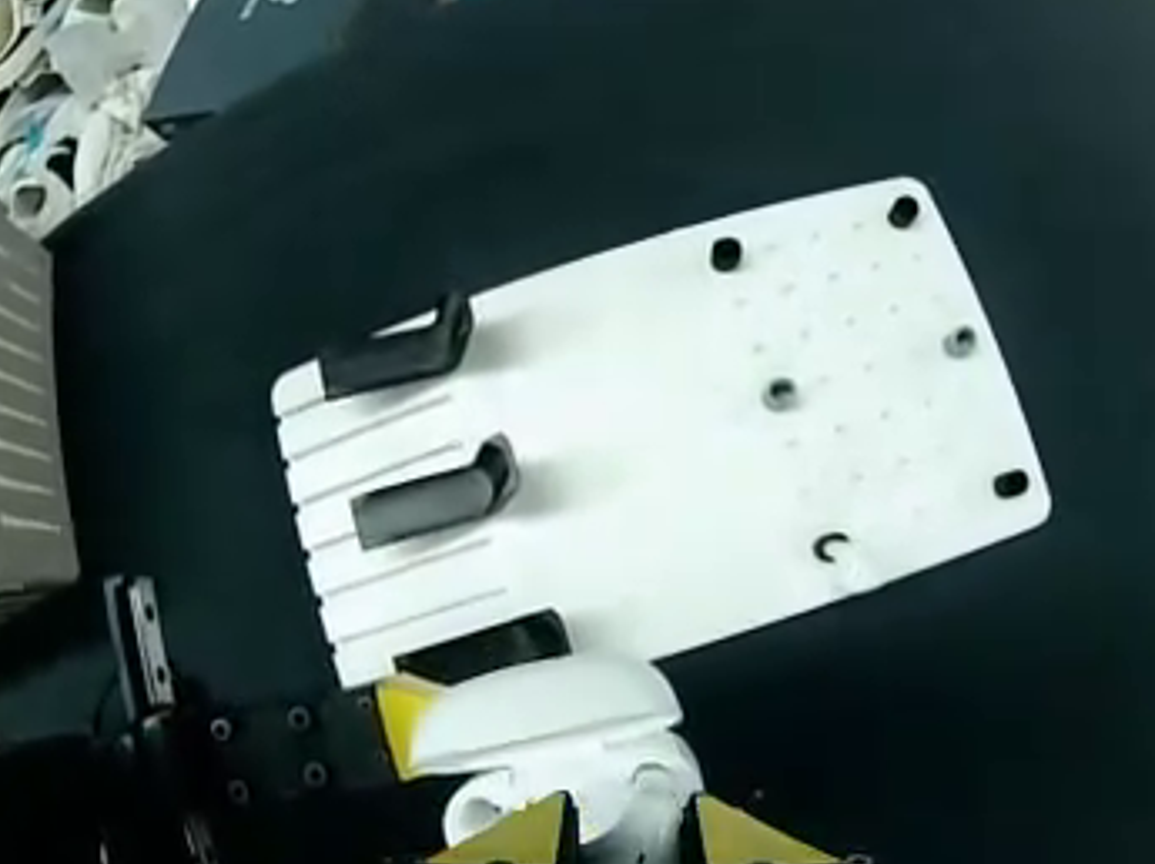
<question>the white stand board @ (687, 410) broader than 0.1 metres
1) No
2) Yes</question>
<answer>2</answer>
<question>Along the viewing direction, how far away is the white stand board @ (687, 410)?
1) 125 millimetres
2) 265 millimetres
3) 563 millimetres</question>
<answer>2</answer>
